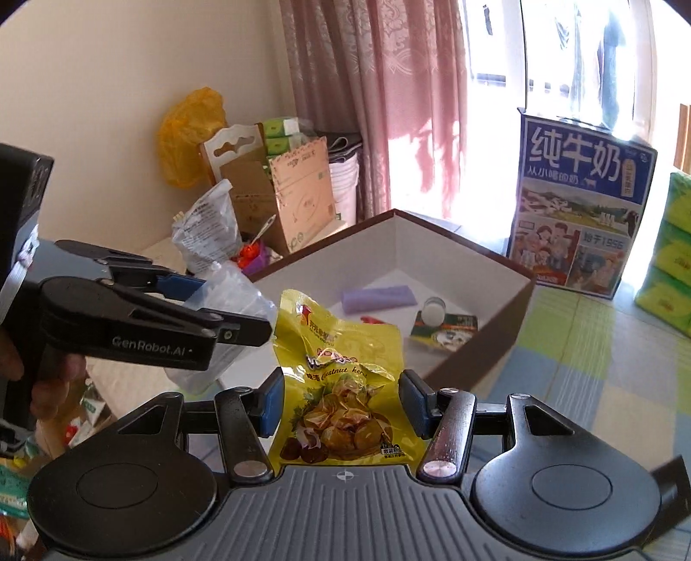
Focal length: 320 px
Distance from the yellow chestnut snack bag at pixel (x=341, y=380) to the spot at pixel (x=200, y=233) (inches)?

Roughly 42.6 in in a straight line.

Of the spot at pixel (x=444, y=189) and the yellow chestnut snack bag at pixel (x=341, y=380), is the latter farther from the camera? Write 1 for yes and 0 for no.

0

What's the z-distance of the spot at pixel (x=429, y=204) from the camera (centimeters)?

157.6 cm.

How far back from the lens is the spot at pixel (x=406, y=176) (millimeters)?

That's 1539 mm.

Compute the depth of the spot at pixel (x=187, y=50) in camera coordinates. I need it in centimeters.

Estimated at 112.9 cm.

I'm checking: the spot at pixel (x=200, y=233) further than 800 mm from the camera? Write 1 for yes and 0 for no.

1

